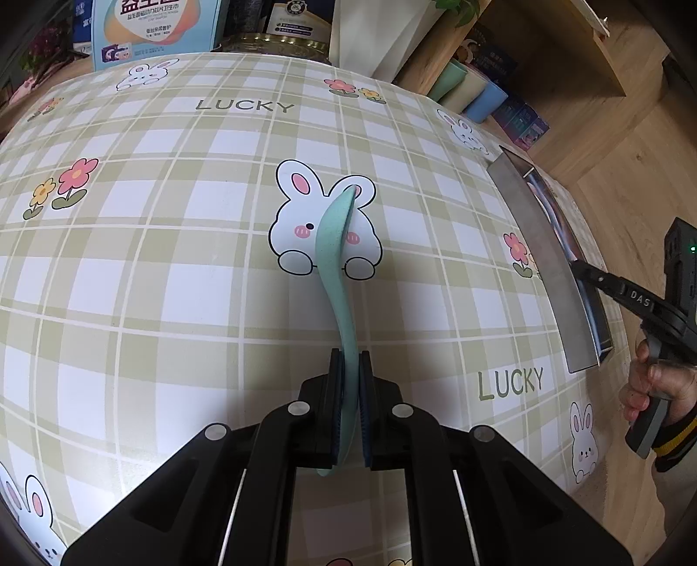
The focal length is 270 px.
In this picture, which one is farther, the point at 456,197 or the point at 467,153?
the point at 467,153

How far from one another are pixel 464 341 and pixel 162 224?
7.91 inches

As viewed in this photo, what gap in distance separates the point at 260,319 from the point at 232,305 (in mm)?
16

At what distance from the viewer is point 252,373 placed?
4.48 inches

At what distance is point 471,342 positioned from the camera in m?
0.165

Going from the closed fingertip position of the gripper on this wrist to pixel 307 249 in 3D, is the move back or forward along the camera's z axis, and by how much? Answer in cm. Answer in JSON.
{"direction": "forward", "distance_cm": 2.0}

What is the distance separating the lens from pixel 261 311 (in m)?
0.128

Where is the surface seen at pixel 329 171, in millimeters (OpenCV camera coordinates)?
(-13, -87, 184)

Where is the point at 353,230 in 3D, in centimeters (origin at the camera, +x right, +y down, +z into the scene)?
(0.4, -3.7, 16.8)

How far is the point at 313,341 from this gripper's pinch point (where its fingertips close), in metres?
0.019

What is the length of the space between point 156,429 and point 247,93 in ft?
0.929

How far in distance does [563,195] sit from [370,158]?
22.51 inches

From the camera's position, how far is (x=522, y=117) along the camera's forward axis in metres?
0.472

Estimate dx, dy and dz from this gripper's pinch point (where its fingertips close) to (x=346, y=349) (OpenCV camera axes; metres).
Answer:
(0.000, -0.007, -0.007)

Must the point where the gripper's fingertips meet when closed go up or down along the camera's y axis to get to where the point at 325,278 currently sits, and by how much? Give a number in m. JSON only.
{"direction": "up", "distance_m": 0.040}

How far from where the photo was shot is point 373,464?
0.062 metres

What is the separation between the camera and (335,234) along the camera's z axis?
15.5 centimetres

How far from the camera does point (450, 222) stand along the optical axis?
20.9 cm

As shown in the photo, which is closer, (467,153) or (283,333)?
(283,333)

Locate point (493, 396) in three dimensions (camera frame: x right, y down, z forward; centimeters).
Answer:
(10.1, 7.4, 15.4)

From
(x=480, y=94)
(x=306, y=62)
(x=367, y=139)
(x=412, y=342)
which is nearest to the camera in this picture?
(x=412, y=342)

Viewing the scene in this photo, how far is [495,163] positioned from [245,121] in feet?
0.956

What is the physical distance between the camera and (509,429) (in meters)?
0.148

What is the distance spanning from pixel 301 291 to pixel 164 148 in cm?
15.4

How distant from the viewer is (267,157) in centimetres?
17.1

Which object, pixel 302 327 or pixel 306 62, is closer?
pixel 302 327

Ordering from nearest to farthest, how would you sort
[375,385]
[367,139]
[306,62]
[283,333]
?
[375,385] < [283,333] < [367,139] < [306,62]
